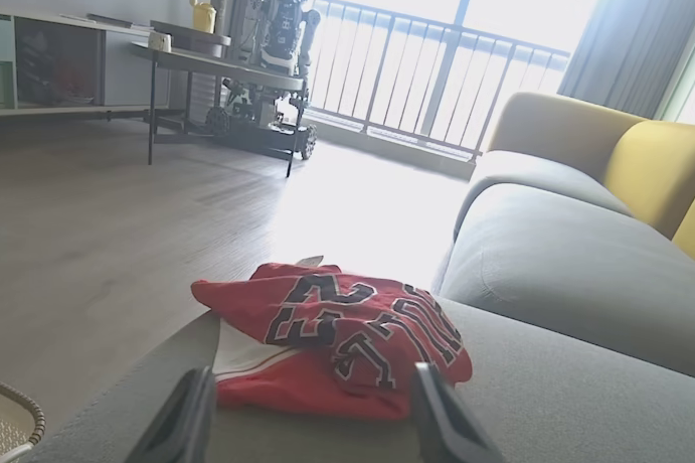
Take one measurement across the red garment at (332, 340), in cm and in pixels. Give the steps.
Real size ≈ 19.2 cm
Edge pixels: (221, 334), (462, 348)
Size in the image = √((462 - 221)² + (348 - 334)²) = 241 px
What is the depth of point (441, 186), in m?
2.677
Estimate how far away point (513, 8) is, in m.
2.763
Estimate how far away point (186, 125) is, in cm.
256.8
